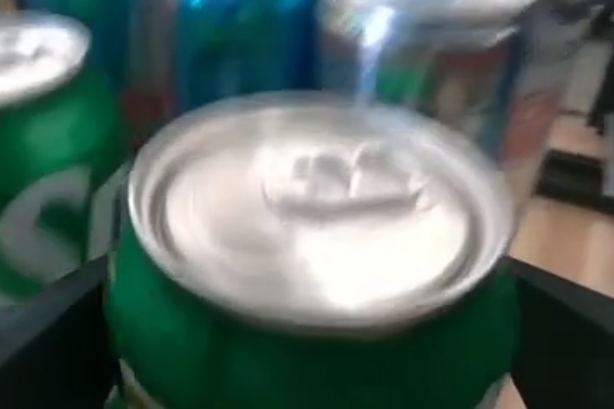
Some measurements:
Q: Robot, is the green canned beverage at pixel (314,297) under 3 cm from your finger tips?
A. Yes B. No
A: B.
